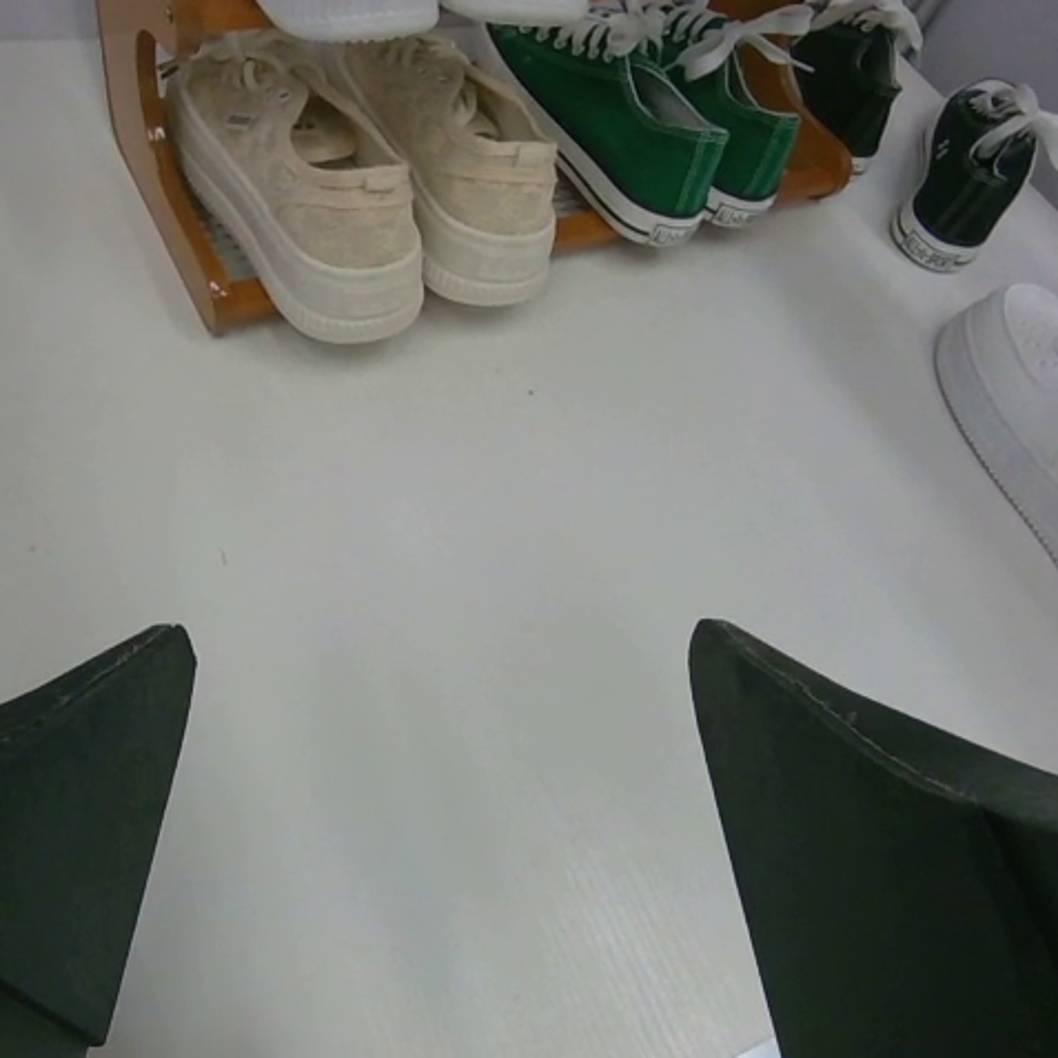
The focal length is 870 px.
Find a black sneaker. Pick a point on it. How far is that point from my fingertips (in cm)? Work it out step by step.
Where the fingertips would meet: pixel (439, 646), depth ≈ 14.9 cm
Black sneaker: pixel (981, 145), depth ≈ 62.0 cm
Ahead = object depth - fingertip depth = 62.0 - 14.9 = 47.1 cm
Right of the fingertips ≈ 39.6 cm
Down from the fingertips ≈ -30.1 cm
Total distance = √(ahead² + right² + down²) = √(47.1² + 39.6² + (-30.1)²) = 68.5 cm
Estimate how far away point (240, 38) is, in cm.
45.0
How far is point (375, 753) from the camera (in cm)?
37.5
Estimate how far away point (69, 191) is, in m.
0.509
